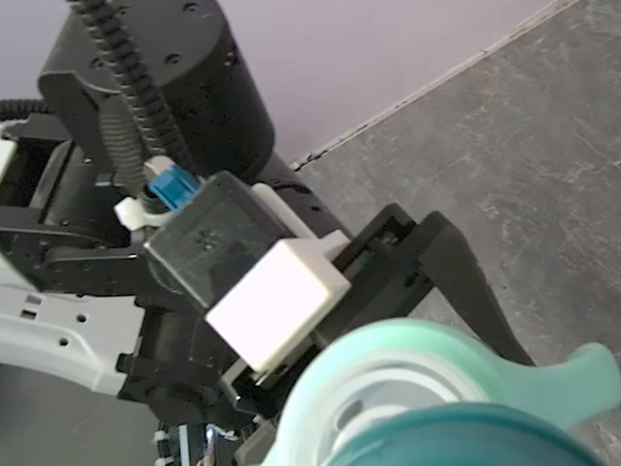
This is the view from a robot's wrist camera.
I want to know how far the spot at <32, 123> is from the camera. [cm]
Looks like 29.8 centimeters.
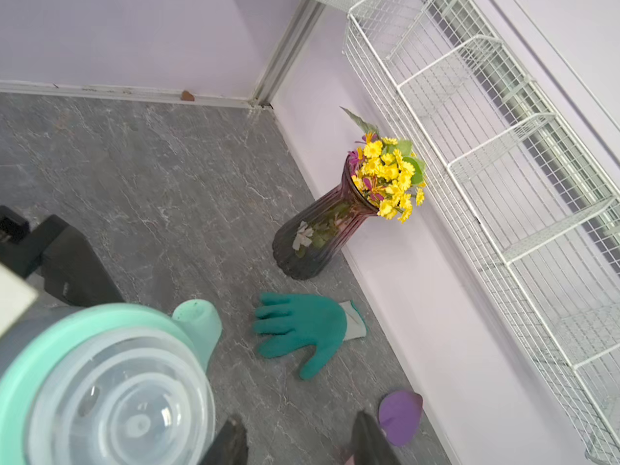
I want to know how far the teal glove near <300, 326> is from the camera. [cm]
Looks like 51.7 centimeters.
